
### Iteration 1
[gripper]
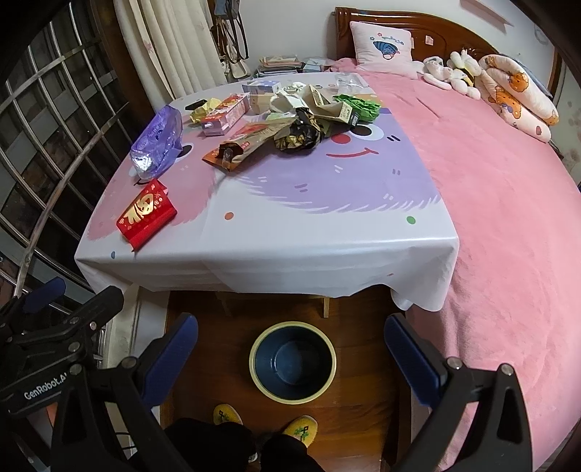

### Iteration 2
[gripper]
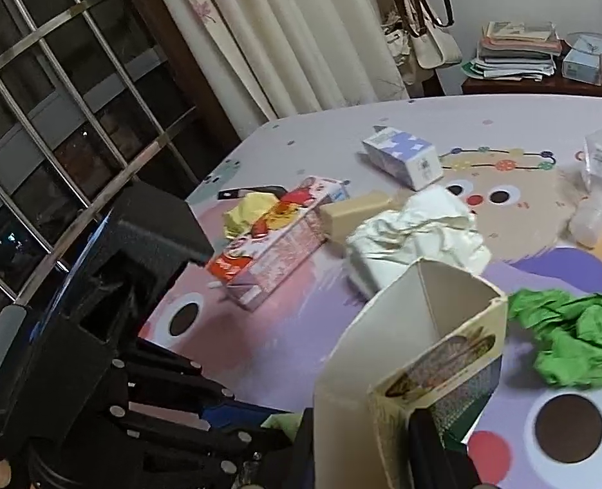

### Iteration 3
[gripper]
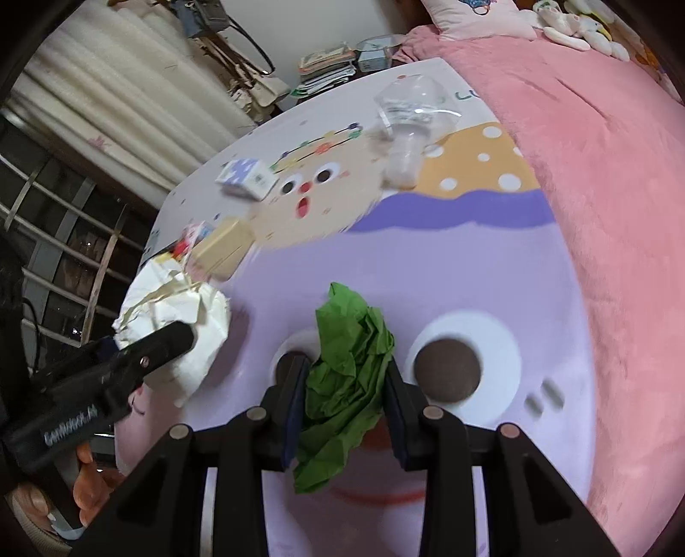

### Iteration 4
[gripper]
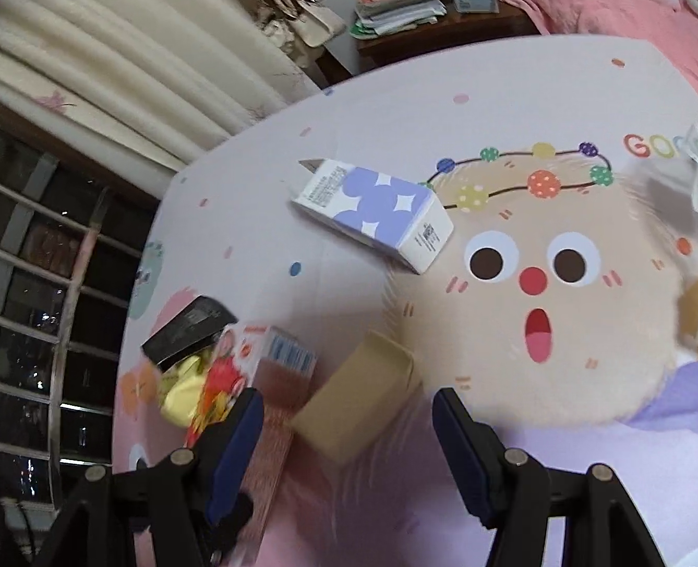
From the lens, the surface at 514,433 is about 11.9 cm away.
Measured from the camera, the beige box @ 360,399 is 12.3 cm away.
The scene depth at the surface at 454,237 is 17.0 cm.
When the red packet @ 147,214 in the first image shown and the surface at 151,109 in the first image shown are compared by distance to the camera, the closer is the red packet @ 147,214 in the first image shown.
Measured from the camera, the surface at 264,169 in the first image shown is 31.4 cm away.
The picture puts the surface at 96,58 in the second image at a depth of 70.0 cm.
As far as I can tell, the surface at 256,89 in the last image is 54.5 cm from the camera.
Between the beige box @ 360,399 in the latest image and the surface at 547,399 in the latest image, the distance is 8.6 cm.
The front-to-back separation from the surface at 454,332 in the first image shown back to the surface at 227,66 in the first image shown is 53.1 cm.
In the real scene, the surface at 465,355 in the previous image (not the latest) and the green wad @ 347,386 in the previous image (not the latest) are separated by 7.4 cm, point to point.
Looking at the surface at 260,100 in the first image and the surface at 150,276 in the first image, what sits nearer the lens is the surface at 150,276 in the first image.
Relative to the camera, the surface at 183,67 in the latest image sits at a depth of 42.0 cm.
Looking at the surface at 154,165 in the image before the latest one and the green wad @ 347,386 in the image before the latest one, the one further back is the surface at 154,165 in the image before the latest one.
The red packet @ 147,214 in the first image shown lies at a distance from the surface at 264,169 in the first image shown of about 18.8 cm.
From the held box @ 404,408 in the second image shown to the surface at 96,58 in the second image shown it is 89.4 cm.
